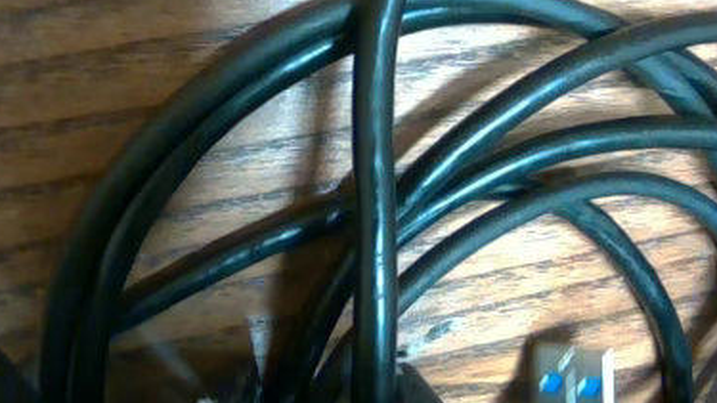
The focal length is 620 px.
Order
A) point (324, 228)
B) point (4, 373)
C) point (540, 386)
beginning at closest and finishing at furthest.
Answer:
point (4, 373)
point (324, 228)
point (540, 386)

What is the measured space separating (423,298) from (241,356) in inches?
1.18

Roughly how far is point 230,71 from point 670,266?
0.088 m

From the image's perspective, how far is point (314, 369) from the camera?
96 mm

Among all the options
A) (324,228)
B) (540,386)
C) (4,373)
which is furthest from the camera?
(540,386)

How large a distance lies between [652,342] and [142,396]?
0.093m

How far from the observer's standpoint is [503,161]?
92mm

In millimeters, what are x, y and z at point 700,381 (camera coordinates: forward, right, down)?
(129, 68, 36)

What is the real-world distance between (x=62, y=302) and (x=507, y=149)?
0.215ft

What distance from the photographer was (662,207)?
11.1cm

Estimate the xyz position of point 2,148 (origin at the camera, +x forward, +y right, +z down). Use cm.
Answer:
(7.4, -4.4, -0.7)

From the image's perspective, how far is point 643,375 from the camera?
0.124 metres

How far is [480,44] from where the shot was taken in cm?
8.9

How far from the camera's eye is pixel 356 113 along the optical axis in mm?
78

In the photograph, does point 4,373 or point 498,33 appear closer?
point 4,373

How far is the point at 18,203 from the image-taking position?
77 millimetres

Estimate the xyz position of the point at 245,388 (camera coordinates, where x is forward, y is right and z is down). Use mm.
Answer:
(85, -15, 25)

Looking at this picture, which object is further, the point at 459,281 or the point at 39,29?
the point at 459,281

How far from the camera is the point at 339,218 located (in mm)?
90

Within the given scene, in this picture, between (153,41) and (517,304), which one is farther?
(517,304)

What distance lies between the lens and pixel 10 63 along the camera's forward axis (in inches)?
2.79

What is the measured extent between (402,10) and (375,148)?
0.058 feet

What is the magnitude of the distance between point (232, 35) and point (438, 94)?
31 mm
